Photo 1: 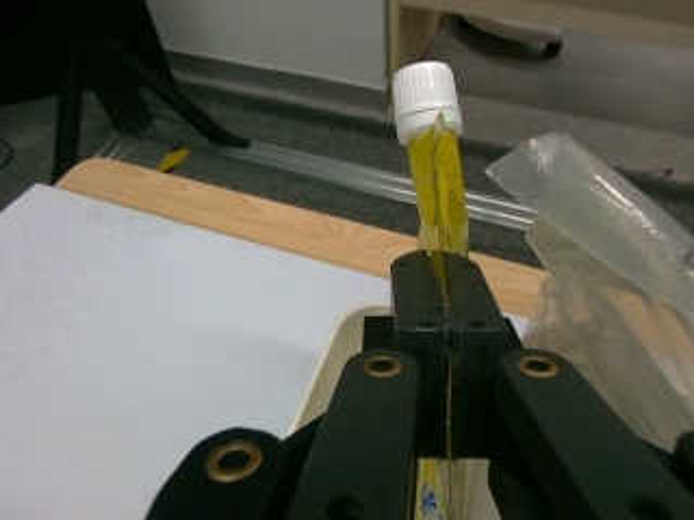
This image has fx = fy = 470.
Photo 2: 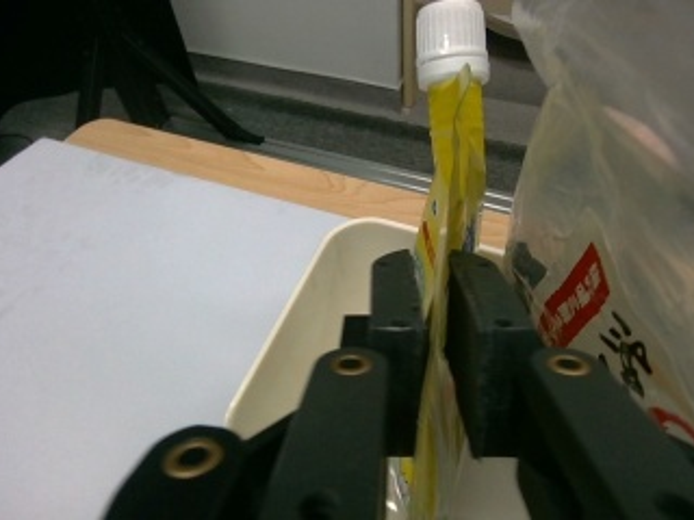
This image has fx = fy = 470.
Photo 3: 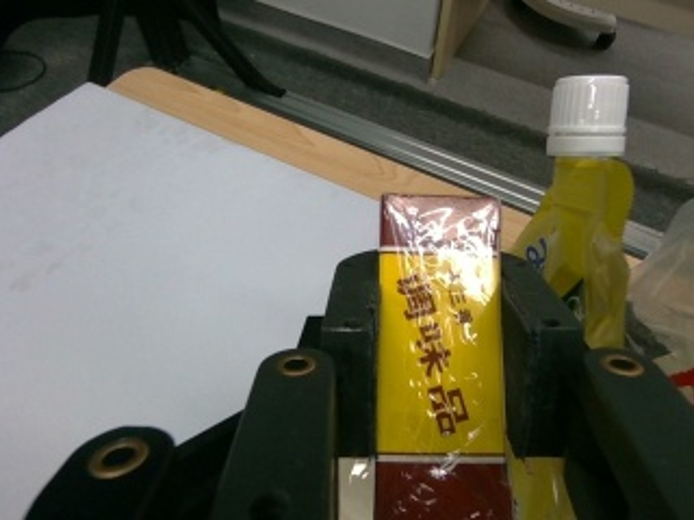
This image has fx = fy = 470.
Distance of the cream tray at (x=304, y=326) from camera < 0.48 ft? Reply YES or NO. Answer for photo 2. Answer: NO
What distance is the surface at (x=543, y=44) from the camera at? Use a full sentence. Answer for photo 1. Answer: The surface at (x=543, y=44) is at a depth of 5.3 ft.
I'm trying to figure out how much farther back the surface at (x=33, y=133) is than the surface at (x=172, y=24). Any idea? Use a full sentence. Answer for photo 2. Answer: The depth of the surface at (x=33, y=133) exceeds that of the surface at (x=172, y=24) by 0.9 ft.
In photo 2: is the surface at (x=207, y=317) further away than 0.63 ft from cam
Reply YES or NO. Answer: YES
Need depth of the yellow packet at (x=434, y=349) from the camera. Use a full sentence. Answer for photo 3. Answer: The camera's distance to the yellow packet at (x=434, y=349) comes out to 0.3 ft.
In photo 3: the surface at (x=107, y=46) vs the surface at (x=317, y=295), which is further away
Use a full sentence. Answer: Between the surface at (x=107, y=46) and the surface at (x=317, y=295), the object deeper in the scene is the surface at (x=107, y=46).
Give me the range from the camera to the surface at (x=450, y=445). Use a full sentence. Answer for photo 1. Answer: The depth of the surface at (x=450, y=445) is 0.3 ft.
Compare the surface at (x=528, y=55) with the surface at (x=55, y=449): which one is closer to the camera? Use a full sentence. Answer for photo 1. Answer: Comparing the surface at (x=528, y=55) and the surface at (x=55, y=449), the smaller distance from the camera belongs to the surface at (x=55, y=449).
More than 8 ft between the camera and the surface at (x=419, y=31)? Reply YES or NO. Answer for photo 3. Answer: NO
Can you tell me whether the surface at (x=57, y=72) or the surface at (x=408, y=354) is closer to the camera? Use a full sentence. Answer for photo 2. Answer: Looking at the surface at (x=57, y=72) and the surface at (x=408, y=354), what sits nearer the lens is the surface at (x=408, y=354).
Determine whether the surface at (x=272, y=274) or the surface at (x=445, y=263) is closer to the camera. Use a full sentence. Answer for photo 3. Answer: Between the surface at (x=272, y=274) and the surface at (x=445, y=263), the one closer to the camera is the surface at (x=445, y=263).
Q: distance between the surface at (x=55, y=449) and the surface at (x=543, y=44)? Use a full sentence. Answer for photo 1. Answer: The real-world distance between the surface at (x=55, y=449) and the surface at (x=543, y=44) is approximately 5.9 ft.
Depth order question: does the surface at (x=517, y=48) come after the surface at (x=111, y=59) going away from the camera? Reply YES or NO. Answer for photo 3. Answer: YES
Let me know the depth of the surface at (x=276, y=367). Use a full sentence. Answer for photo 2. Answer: From where the picture was taken, the surface at (x=276, y=367) is about 0.7 ft away.
